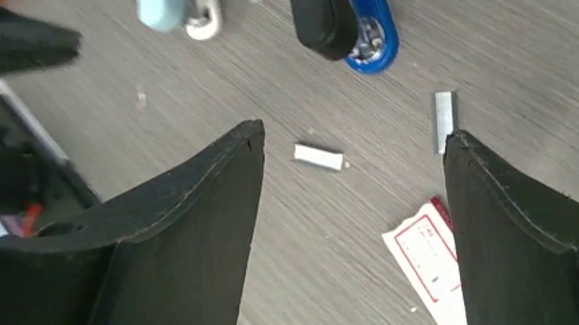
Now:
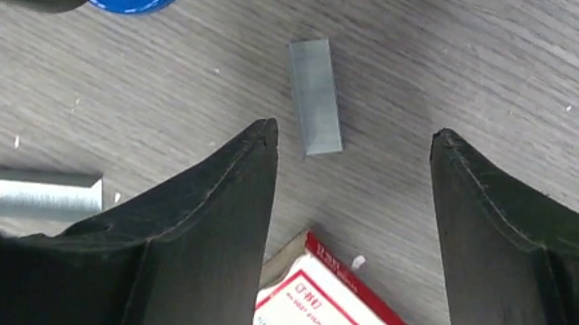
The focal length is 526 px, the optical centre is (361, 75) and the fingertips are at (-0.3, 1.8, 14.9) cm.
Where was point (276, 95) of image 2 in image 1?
[426, 118]
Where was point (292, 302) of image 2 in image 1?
[419, 232]
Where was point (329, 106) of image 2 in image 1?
[448, 127]
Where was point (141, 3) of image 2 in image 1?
[371, 68]
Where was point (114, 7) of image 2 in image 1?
[360, 70]
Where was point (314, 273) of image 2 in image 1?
[433, 218]
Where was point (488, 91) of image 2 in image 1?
[540, 127]
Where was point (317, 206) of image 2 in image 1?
[440, 183]
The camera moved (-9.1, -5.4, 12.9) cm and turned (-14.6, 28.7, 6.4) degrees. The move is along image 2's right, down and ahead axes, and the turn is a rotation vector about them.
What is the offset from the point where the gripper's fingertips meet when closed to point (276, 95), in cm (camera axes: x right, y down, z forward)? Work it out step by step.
Same point in image 1: (426, 118)
Lens distortion: small
Corrected for the turn = (426, 118) rotated by (14.6, -28.7, -6.4) degrees = (147, -14)
Parallax in x = 147 − 276 = -129 px
Pixels from centre = 147 − 361 = -214 px
Depth = (focal length × move right − pixels from centre × move ahead) / parallax = (526 × (-9.1) − (-214) × 12.9) / (-129) = (-4786.6 − (-2760.6)) / (-129) = -2026 / (-129) = 15.7 cm
Right of the camera = (x − centre x) × depth / focal length = (276 − 361) × 15.7 / 526 = -2.5 cm
Down from the camera = (y − centre y) × depth / focal length = (95 − 75) × 15.7 / 526 = 0.6 cm
From the fingertips = (right, down, depth) − fingertips = (-2.5, 0.6, 15.7) − (-0.3, 1.8, 14.9) = (-2.2, -1.2, 0.8) cm
Between the fingers? maybe
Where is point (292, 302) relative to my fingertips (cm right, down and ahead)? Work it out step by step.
Same point in image 1: (419, 232)
Lens distortion: small
Corrected for the turn = (419, 232) rotated by (14.6, -28.7, -6.4) degrees = (157, 105)
Parallax in y = 105 − 302 = -197 px
Pixels from centre = 105 − 75 = 30 px
Depth = (focal length × move down − pixels from centre × move ahead) / parallax = (526 × (-5.4) − 30 × 12.9) / (-197) = (-2840.4 − 387) / (-197) = -3227.4 / (-197) = 16.4 cm
Right of the camera = (x − centre x) × depth / focal length = (292 − 361) × 16.4 / 526 = -2.2 cm
Down from the camera = (y − centre y) × depth / focal length = (302 − 75) × 16.4 / 526 = 7.1 cm
From the fingertips = (right, down, depth) − fingertips = (-2.2, 7.1, 16.4) − (-0.3, 1.8, 14.9) = (-1.9, 5.3, 1.5) cm
Between the fingers? no
